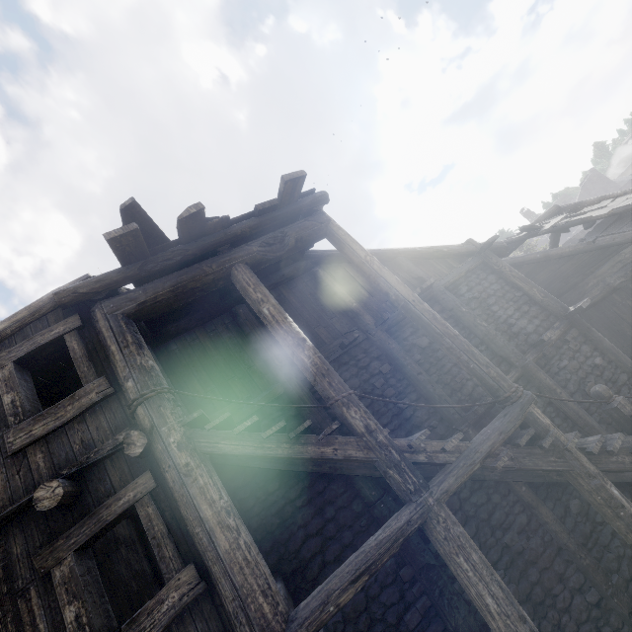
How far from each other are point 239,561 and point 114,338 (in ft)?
11.6

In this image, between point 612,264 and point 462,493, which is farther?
point 612,264

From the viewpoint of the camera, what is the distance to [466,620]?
5.19 m

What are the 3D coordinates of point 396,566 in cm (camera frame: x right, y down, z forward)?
(142, 443, 559)

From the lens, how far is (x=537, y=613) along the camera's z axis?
5.53 m

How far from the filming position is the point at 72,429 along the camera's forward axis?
4398 millimetres

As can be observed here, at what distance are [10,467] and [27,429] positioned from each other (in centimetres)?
47

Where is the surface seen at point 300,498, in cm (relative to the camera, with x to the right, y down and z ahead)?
(-29, 346, 600)

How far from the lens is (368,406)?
702 centimetres

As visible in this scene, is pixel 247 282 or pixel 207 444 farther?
pixel 247 282

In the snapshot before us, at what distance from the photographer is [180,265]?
6.06 metres

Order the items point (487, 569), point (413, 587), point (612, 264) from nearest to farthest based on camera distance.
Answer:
1. point (487, 569)
2. point (413, 587)
3. point (612, 264)

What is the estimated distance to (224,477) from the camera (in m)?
6.05

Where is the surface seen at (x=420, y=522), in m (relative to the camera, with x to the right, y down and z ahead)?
(1.33, 2.65, 4.05)

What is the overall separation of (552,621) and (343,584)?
4.80m

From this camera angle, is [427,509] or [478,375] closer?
[427,509]

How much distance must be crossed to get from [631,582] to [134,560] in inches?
379

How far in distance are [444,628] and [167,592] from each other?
4659mm

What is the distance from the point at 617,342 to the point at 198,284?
44.5ft

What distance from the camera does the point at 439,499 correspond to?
4.19m

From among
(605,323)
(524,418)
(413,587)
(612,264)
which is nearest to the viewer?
(524,418)

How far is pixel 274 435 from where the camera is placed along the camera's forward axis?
446cm

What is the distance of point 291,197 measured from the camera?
6.28m
